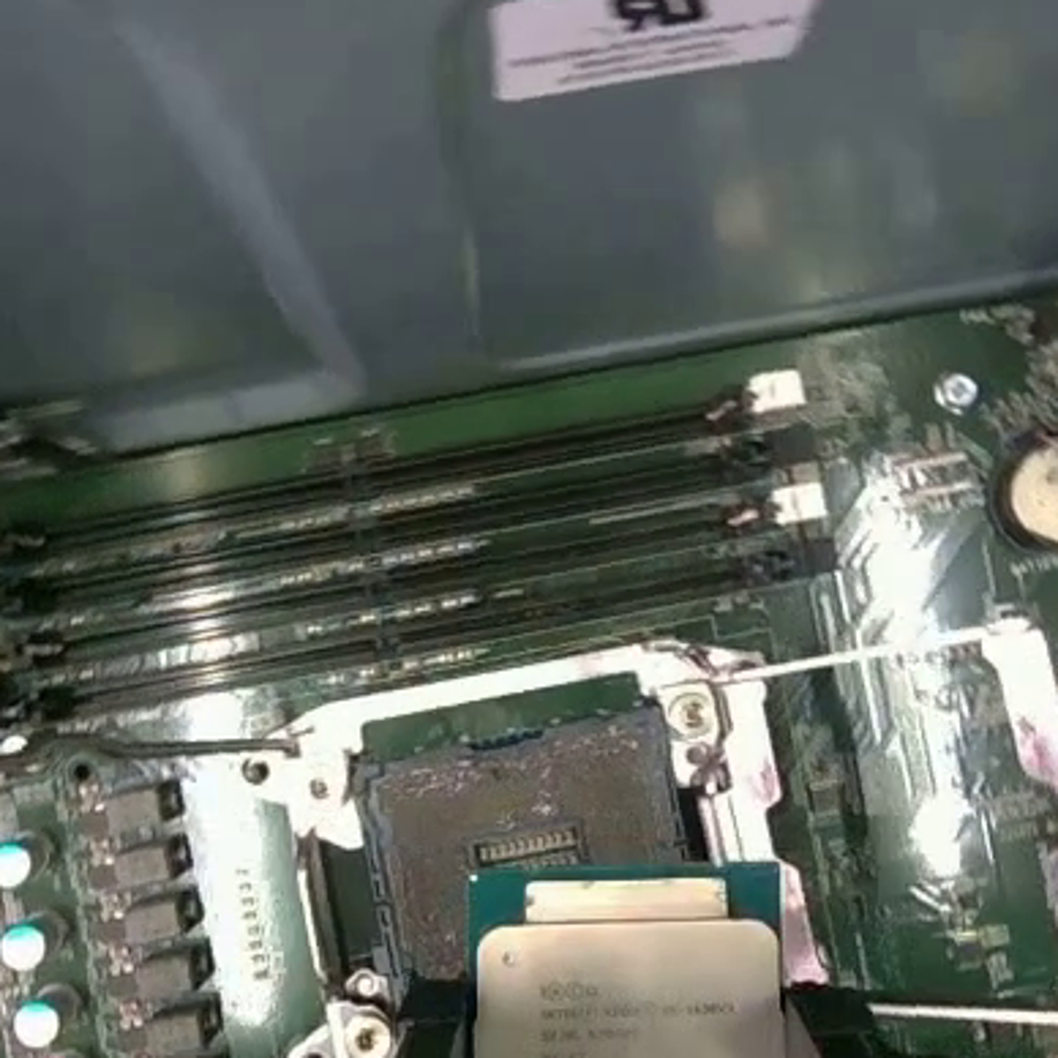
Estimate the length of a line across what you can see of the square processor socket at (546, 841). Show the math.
Actual size ≈ 5.7 cm
Edges: (380, 877), (679, 813)
Apparent size = √((679 - 380)² + (877 - 813)²) = 306 px
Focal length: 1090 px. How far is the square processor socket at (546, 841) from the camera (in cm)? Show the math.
Depth = focal length · actual size / apparent size = 1090 · 5.7 / 306 = 20.3 cm
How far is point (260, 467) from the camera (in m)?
0.21
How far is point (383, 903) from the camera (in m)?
0.20
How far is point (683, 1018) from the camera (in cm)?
14.9
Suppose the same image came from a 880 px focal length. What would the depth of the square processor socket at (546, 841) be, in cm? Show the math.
Depth = focal length · actual size / apparent size = 880 · 5.7 / 306 = 16.4 cm
